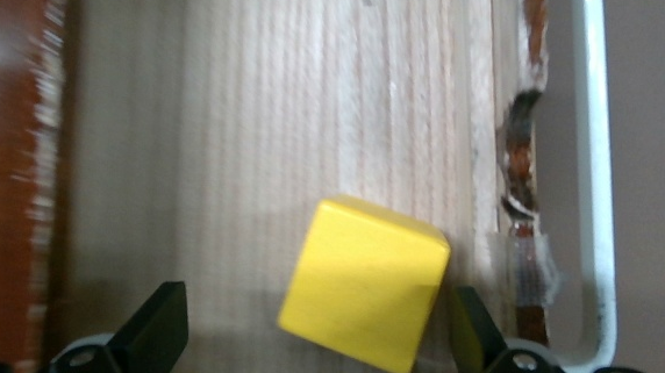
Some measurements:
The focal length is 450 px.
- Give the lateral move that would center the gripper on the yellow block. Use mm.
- Right by 15 mm
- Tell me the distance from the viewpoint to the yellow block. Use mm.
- 168 mm
